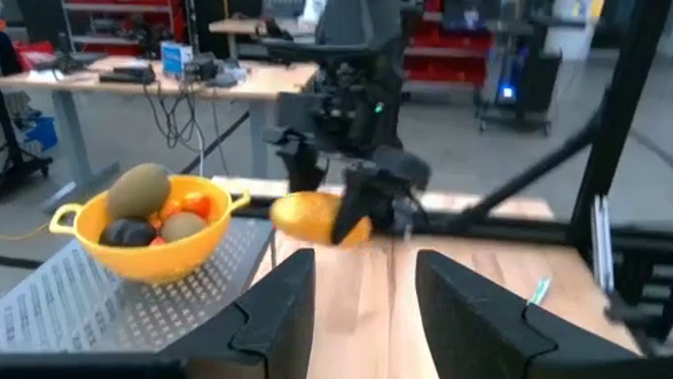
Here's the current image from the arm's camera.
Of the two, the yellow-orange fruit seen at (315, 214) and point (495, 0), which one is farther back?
point (495, 0)
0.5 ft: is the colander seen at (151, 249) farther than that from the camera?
yep
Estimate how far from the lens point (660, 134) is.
12.8 ft
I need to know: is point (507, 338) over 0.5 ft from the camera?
nope
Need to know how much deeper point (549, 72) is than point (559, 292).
10.2 ft
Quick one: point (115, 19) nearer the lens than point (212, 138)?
nope
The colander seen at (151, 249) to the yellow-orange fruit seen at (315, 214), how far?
0.5 ft
